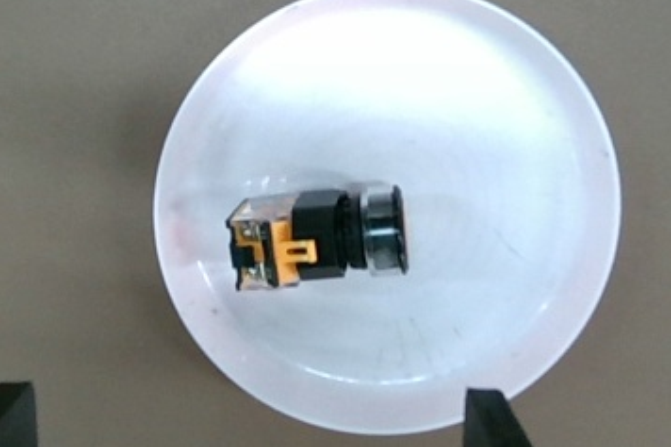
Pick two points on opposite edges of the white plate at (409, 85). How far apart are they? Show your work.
Real size ≈ 18.6 cm
Edges: (155, 208), (619, 208)
Apparent size = 619 − 155 = 464 px
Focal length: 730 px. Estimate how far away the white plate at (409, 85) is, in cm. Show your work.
Distance = focal length × real size / apparent size = 730 × 18.6 / 464 = 29.3 cm
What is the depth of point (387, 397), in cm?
31.3
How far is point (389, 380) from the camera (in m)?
0.315
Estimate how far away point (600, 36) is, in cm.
29.7
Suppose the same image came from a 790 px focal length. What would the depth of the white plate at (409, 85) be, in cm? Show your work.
Distance = focal length × real size / apparent size = 790 × 18.6 / 464 = 31.7 cm
